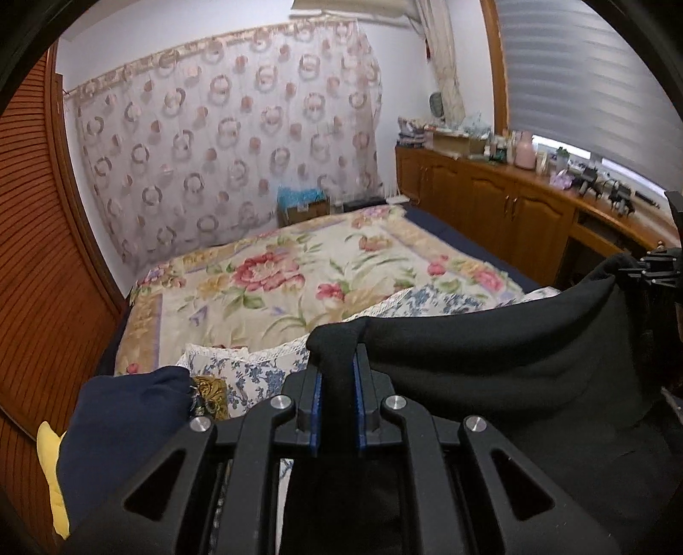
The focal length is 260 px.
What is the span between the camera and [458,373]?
0.132 m

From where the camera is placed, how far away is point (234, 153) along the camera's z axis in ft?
4.926

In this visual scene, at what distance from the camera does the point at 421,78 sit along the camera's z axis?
5.432 ft

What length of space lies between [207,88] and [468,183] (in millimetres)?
1783

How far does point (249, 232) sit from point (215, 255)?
765mm

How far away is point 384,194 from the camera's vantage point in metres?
2.120

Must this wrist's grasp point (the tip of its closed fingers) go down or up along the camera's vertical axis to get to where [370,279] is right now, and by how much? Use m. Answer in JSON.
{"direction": "up", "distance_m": 0.048}

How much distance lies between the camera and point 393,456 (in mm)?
63

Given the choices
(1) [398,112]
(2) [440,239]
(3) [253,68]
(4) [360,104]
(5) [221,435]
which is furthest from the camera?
(1) [398,112]

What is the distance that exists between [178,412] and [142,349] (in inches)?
26.17

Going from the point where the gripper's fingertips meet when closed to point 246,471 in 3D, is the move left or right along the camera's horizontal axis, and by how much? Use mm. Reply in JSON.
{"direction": "left", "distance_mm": 22}

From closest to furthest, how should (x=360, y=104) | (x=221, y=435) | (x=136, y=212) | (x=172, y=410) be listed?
1. (x=221, y=435)
2. (x=172, y=410)
3. (x=136, y=212)
4. (x=360, y=104)

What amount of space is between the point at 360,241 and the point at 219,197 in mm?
1136

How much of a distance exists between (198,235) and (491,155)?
208.8 centimetres

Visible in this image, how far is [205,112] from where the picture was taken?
1263 mm

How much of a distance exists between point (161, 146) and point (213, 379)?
5.760ft

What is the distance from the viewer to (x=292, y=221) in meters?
1.653

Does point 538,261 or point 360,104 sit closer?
point 538,261

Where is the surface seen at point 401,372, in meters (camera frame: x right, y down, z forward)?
(0.033, 0.048, 0.132)

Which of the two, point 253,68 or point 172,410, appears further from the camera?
point 253,68

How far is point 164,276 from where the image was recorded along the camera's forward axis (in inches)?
37.88

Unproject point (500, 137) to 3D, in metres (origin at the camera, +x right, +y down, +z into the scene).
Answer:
(1.092, -0.997, 1.334)

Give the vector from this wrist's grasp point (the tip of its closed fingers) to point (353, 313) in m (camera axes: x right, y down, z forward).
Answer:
(0.038, 0.047, 0.594)

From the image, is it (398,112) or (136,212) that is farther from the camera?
(398,112)

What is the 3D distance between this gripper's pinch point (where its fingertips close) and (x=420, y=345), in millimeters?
44

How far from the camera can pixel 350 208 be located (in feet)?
6.159

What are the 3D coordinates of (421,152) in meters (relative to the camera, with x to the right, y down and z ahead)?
(0.599, -0.958, 1.684)
